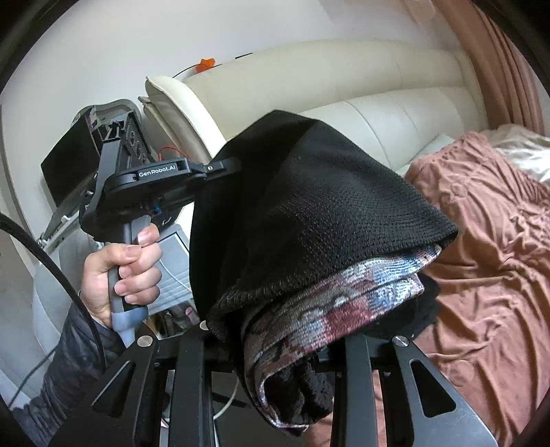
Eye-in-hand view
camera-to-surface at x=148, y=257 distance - 16.0 cm.
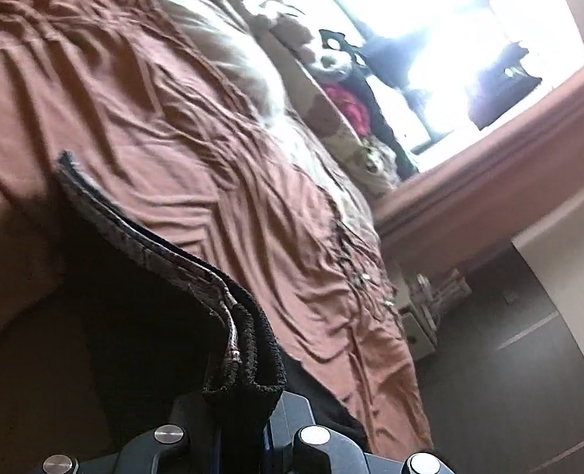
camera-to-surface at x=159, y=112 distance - 53.5 cm.
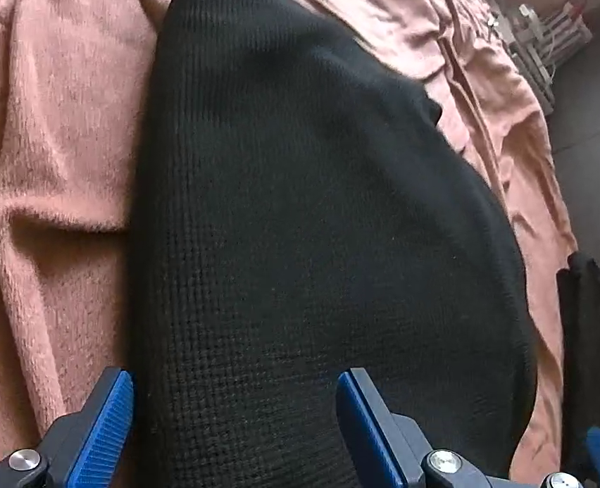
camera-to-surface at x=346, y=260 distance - 16.3 cm.
